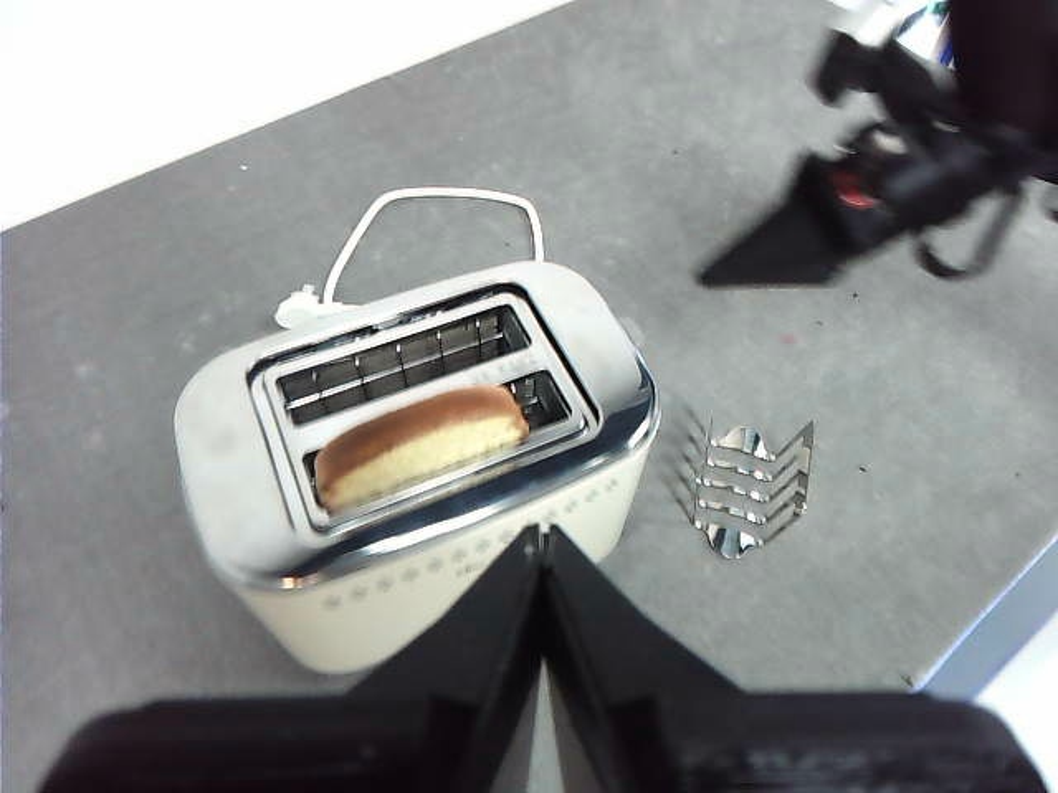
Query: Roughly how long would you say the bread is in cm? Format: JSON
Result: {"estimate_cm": 10.4}
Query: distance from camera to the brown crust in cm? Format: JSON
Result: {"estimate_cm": 36.2}
